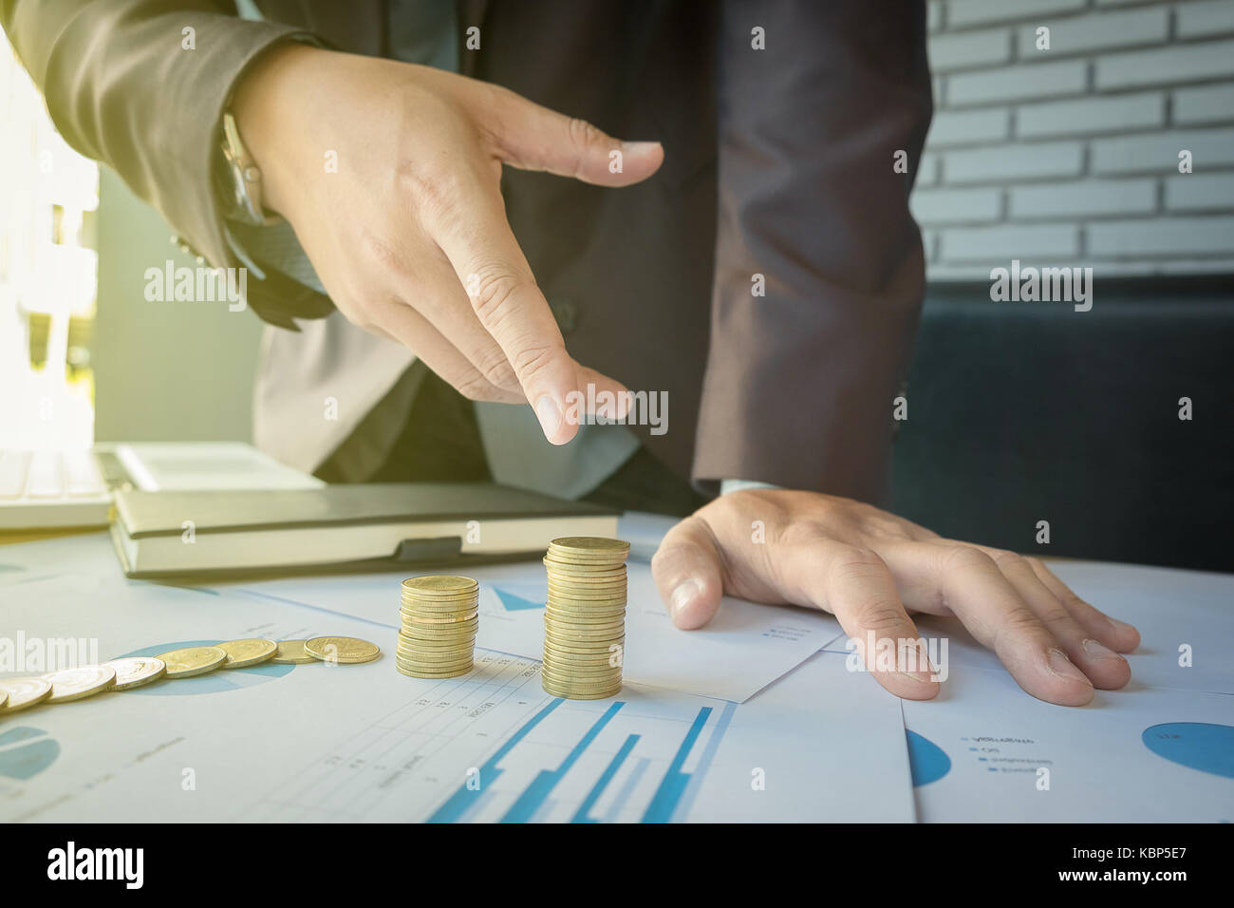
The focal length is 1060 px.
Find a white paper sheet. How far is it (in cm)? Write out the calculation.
Location: (646, 625)
Edge pixels: (237, 586), (830, 640)
Size in pixels = √((830 − 237)² + (640 − 586)²) = 595 px
Actual size ≈ 19.5 cm
Depth = focal length × actual size ÷ size in pixels = 1060 × 19.5 ÷ 595 = 34.7 cm
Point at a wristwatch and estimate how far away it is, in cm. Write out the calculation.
Location: (243, 179)
Edge pixels: (225, 113), (255, 225)
Size in pixels = √((255 − 225)² + (225 − 113)²) = 116 px
Actual size ≈ 4.6 cm
Depth = focal length × actual size ÷ size in pixels = 1060 × 4.6 ÷ 116 = 42.0 cm
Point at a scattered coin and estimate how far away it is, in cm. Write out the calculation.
Location: (342, 650)
Edge pixels: (305, 648), (381, 652)
Size in pixels = √((381 − 305)² + (652 − 648)²) = 76 px
Actual size ≈ 2.2 cm
Depth = focal length × actual size ÷ size in pixels = 1060 × 2.2 ÷ 76 = 30.7 cm
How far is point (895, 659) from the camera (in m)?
0.30
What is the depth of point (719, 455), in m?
0.46
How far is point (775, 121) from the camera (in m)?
0.48
